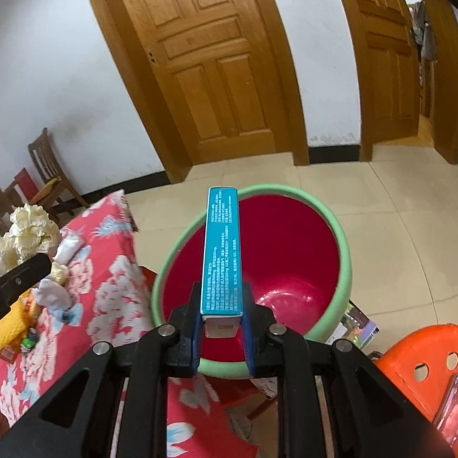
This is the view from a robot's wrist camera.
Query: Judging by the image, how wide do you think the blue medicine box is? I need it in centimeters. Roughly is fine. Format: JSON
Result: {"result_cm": 2}
